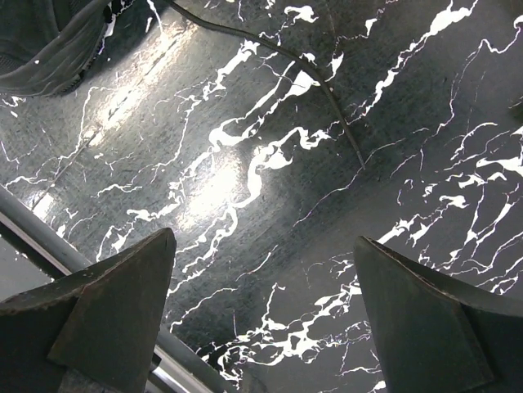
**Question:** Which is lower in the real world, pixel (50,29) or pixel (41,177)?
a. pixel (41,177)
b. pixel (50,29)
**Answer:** a

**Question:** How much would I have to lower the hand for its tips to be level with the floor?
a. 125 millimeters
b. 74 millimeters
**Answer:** a

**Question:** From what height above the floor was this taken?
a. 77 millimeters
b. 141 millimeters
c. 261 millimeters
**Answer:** c

